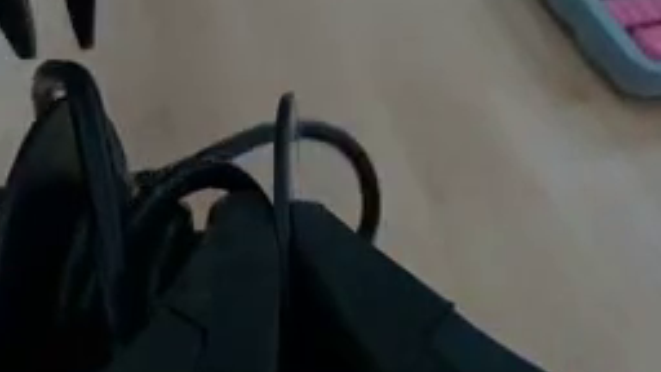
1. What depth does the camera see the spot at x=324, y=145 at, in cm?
32.6cm
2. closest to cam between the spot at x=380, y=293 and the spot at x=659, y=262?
the spot at x=380, y=293
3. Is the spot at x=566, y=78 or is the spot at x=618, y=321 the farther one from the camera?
the spot at x=566, y=78
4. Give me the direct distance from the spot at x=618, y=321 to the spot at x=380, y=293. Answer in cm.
24.1cm
